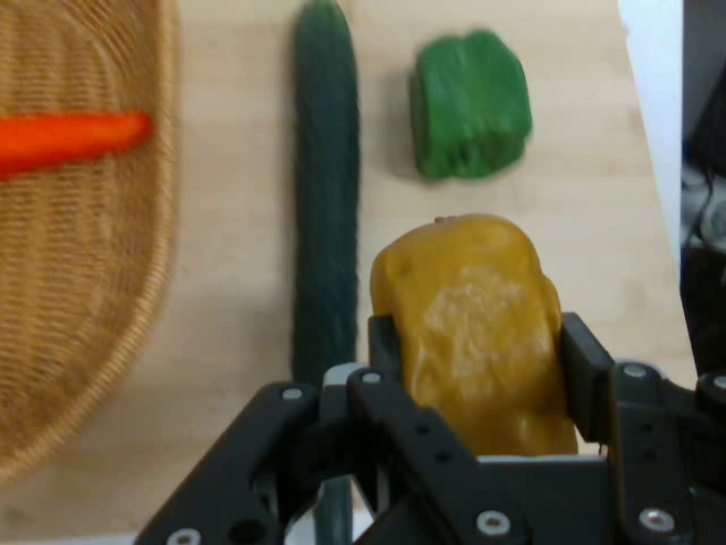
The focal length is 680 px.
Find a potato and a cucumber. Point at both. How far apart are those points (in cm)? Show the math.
Potato: pixel (477, 329), depth: about 17.7 cm
Cucumber: pixel (324, 193), depth: about 38.1 cm
Gap in the image plane: about 7.8 cm
Depth gap = 38.1 - 17.7 = 20.4 cm
Straight-line distance = sqrt(gap in the image plane^2 + depth gap^2) = sqrt(7.8^2 + 20.4^2) = 21.8 cm
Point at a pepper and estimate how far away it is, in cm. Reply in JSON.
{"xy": [470, 105], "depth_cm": 38.2}
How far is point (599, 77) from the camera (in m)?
0.467
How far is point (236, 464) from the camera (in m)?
0.116
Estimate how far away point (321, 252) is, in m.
0.372
